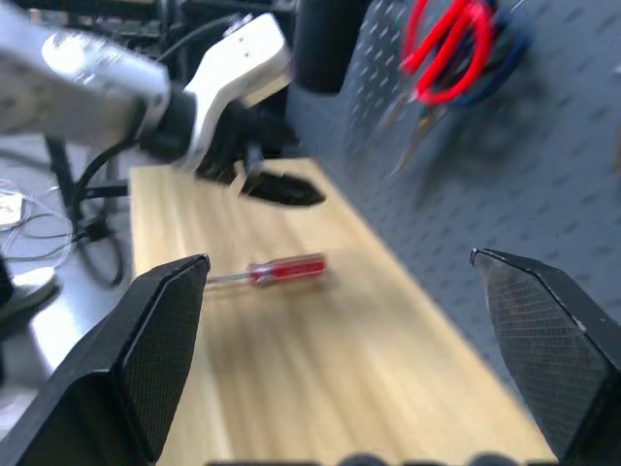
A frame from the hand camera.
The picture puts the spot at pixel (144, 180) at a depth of 0.552 m.
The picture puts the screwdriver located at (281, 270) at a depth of 0.399 m.
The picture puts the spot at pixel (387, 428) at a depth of 0.287 m.
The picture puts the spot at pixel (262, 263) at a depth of 0.405 m.
